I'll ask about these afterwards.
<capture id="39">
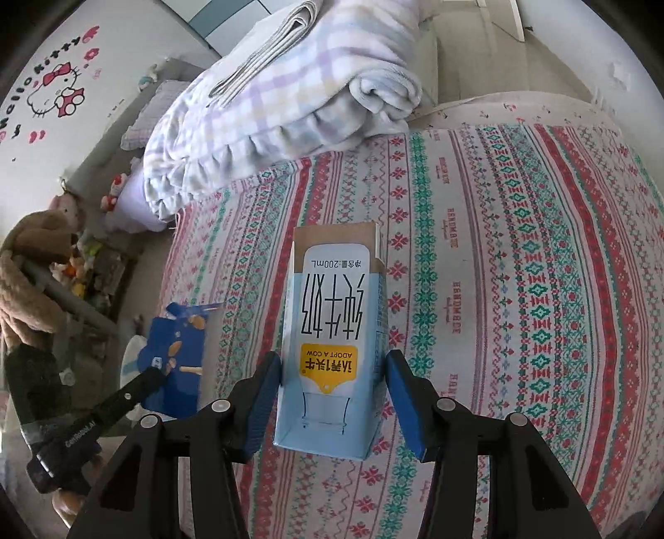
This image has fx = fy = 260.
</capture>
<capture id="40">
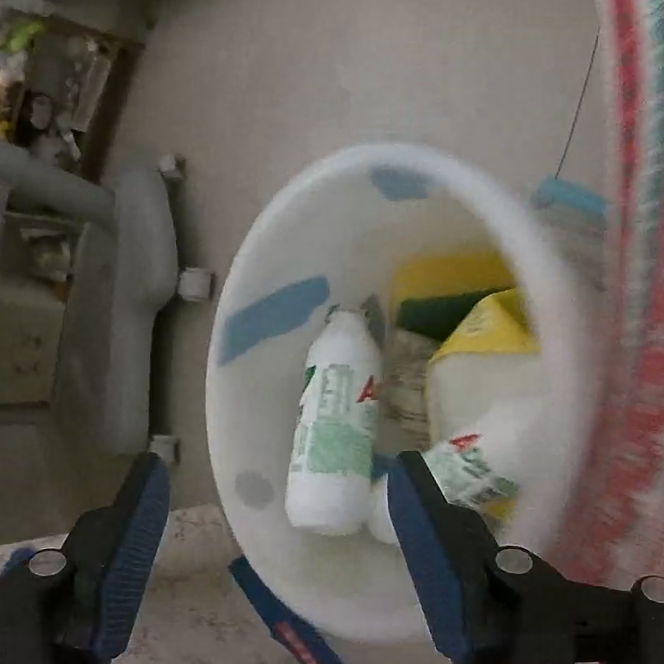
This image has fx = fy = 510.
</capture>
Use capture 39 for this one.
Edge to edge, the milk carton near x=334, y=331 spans 0.052 m.
